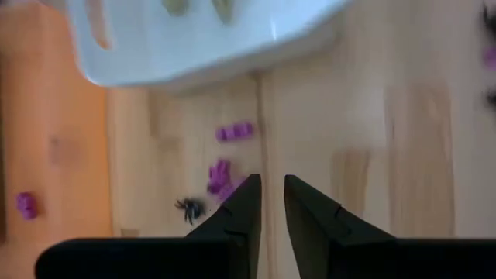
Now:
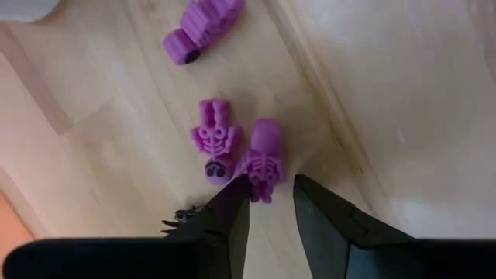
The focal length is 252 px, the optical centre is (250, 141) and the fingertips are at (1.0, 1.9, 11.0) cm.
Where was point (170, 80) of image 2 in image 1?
[211, 145]
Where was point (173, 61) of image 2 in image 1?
[216, 140]
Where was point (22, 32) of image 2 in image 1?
[164, 95]
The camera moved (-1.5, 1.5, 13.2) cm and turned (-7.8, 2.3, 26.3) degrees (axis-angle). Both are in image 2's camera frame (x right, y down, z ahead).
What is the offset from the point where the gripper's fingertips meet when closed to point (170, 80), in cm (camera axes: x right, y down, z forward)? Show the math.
Same point in image 1: (211, 145)
Lens distortion: small
Without the rotation = (211, 145) rotated by (7.8, -2.3, -26.3) degrees = (199, 131)
Shift in y = 131 - 80 = 51 px
Pixels from centre = 131 - 141 = -10 px
Depth = (focal length · move down - pixels from centre · move ahead) / shift = (252 · 1.5 - (-10) · 13.2) / 51 = (378 - (-132)) / 51 = 510 / 51 = 10.0 cm
Right of the camera = (x - centre x) · depth / focal length = (170 - 250) · 10.0 / 252 = -3.2 cm
Down from the camera = (y - centre y) · depth / focal length = (80 - 141) · 10.0 / 252 = -2.4 cm
From the fingertips = (right, down, depth) - fingertips = (-3.2, -2.4, 10.0) - (1.0, 1.9, 11.0) = (-4.2, -4.3, -1.0) cm
Is that point where the fingertips would close? no
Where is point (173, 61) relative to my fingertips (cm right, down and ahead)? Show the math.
Same point in image 1: (216, 140)
Lens distortion: small
Without the rotation = (216, 140) rotated by (7.8, -2.3, -26.3) degrees = (201, 124)
Shift in y = 124 - 61 = 63 px
Pixels from centre = 124 - 141 = -17 px
Depth = (focal length · move down - pixels from centre · move ahead) / shift = (252 · 1.5 - (-17) · 13.2) / 63 = (378 - (-224.4)) / 63 = 602.4 / 63 = 9.6 cm
Right of the camera = (x - centre x) · depth / focal length = (173 - 250) · 9.6 / 252 = -2.9 cm
Down from the camera = (y - centre y) · depth / focal length = (61 - 141) · 9.6 / 252 = -3.0 cm
From the fingertips = (right, down, depth) - fingertips = (-2.9, -3.0, 9.6) - (1.0, 1.9, 11.0) = (-3.9, -4.9, -1.4) cm
Is that point where the fingertips would close? no
